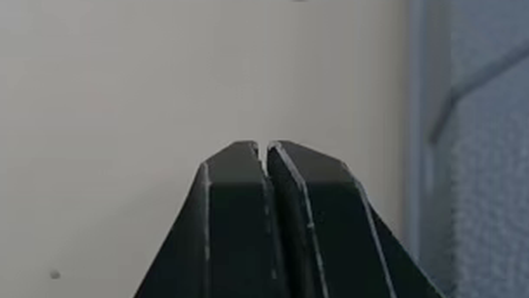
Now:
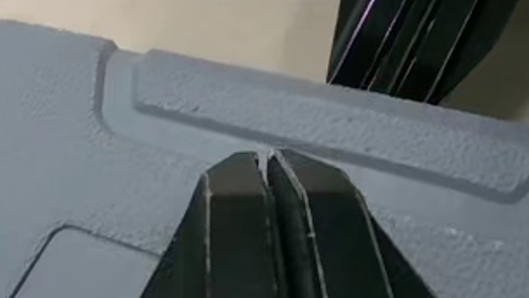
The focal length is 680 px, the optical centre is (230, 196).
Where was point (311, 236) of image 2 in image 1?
on the gripper
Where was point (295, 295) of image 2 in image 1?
on the gripper
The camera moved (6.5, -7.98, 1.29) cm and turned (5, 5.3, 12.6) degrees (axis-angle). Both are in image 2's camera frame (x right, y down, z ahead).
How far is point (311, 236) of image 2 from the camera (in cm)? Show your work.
In image 1: it moves with the camera, so can't triangulate
Depth ~ 6.9 cm
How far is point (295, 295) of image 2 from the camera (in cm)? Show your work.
In image 1: it moves with the camera, so can't triangulate
Depth ~ 6.6 cm
